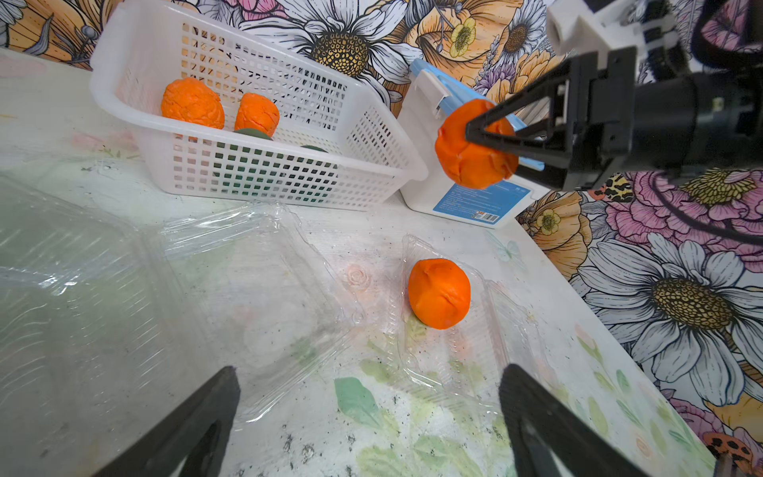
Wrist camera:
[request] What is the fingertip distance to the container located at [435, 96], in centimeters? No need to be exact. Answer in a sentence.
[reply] The container located at [435, 96] is located 41cm from the end effector's fingertips.
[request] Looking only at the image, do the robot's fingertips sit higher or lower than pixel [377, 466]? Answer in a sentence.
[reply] The robot's fingertips are higher in the image.
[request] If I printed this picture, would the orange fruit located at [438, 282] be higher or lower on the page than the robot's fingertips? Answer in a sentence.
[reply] The orange fruit located at [438, 282] is higher in the picture.
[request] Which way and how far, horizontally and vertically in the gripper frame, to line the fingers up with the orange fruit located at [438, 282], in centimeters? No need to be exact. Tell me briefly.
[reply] Move 7cm right and 10cm down.
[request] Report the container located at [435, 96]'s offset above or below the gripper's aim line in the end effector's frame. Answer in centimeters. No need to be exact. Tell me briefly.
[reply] Shift 7cm up.
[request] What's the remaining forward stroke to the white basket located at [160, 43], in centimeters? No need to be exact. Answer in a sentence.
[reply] Depth-wise, along the approach, the white basket located at [160, 43] lies in front of the fingers by 33cm.
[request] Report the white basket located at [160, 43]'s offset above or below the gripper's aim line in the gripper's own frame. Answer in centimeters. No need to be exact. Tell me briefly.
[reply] Move 13cm up.
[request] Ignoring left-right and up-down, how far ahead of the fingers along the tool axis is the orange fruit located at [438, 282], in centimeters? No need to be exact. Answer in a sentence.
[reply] Measured along the approach axis, the fingertips are short of the orange fruit located at [438, 282] by 19cm.
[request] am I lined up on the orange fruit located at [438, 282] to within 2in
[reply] no
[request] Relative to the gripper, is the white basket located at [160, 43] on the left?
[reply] yes
